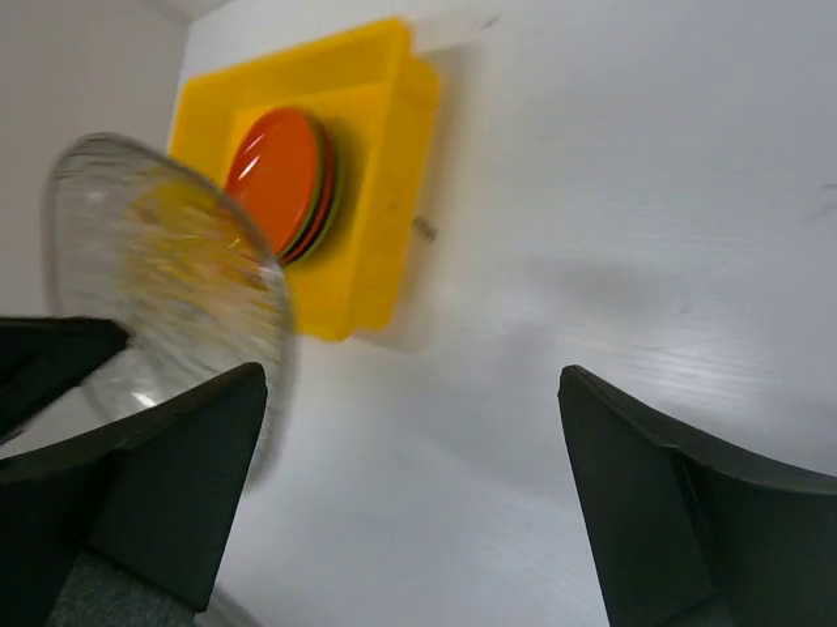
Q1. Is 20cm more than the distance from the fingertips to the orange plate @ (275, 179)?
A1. No.

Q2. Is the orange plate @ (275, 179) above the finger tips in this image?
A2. Yes.

